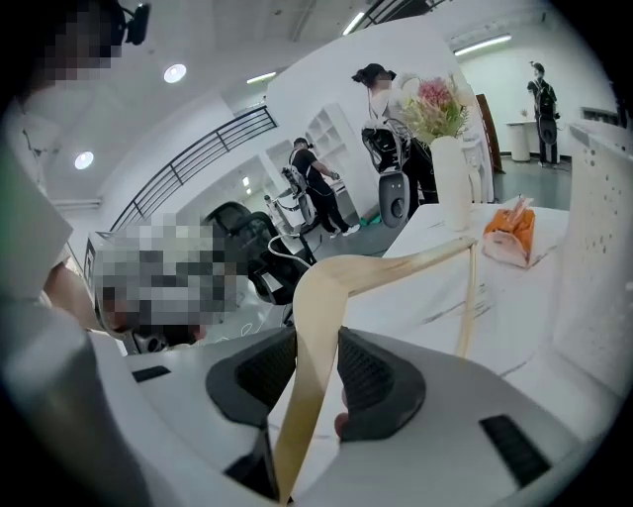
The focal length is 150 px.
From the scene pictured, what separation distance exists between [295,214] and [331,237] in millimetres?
1177

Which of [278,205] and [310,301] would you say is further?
[278,205]

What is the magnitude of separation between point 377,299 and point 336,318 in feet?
0.608

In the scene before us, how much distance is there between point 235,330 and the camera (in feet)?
5.860

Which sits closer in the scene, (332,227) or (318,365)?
(318,365)

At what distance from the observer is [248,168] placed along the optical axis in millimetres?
3575

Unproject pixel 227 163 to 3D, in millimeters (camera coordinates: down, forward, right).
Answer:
(-2372, 3170, -2334)

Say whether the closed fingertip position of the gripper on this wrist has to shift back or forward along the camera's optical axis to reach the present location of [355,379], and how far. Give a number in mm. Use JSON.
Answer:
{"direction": "back", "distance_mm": 29}

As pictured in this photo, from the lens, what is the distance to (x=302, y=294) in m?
0.125

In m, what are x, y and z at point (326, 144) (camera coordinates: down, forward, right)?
(-1.970, 2.284, 0.154)

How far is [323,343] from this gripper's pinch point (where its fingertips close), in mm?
19

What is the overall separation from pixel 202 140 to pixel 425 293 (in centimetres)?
511.6

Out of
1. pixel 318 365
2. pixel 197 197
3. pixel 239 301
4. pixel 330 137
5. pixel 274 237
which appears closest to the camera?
pixel 318 365

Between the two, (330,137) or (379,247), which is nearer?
(379,247)

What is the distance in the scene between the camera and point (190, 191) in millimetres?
2970

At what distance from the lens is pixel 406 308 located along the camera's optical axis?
22.4 cm

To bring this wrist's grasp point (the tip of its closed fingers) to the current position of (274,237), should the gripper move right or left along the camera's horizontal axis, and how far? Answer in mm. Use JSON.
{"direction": "left", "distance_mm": 267}

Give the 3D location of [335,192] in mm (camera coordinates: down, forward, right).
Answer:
(-931, 2107, 260)

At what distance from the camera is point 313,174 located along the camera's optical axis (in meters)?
1.845

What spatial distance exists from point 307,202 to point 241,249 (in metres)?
1.420

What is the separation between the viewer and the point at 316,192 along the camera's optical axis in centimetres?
200.2

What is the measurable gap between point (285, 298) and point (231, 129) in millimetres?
4611

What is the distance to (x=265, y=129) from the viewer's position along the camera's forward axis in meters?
3.265

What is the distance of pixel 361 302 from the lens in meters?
0.283

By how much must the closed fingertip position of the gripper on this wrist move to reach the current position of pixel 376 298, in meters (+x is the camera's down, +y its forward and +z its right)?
(0.030, 0.165, 0.119)

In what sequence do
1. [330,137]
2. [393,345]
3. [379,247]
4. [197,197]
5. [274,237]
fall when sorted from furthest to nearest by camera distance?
[197,197] > [330,137] > [379,247] > [274,237] > [393,345]

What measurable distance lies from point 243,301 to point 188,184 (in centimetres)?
336.3
